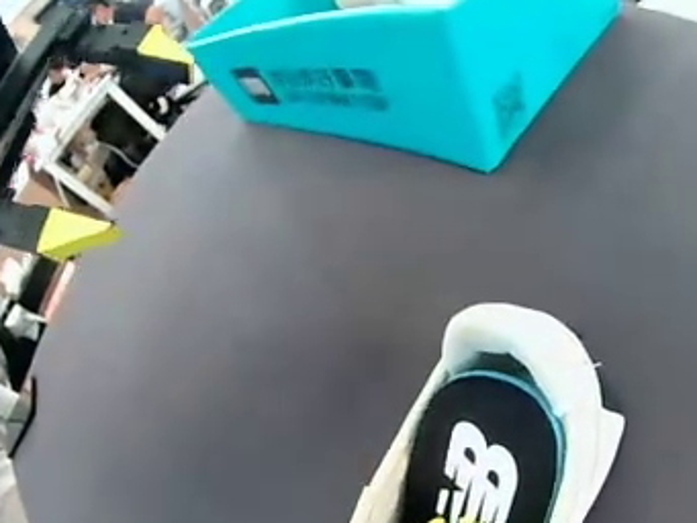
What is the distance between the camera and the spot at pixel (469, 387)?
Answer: From where the picture was taken, the spot at pixel (469, 387) is about 13.5 cm away.
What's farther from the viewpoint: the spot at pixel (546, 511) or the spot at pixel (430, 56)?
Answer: Measured from the camera, the farther of the spot at pixel (546, 511) and the spot at pixel (430, 56) is the spot at pixel (430, 56).
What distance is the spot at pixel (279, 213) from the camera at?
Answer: The spot at pixel (279, 213) lies at roughly 39.8 cm from the camera.
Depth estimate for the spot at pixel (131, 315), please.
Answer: The spot at pixel (131, 315) is at a depth of 45.5 cm.
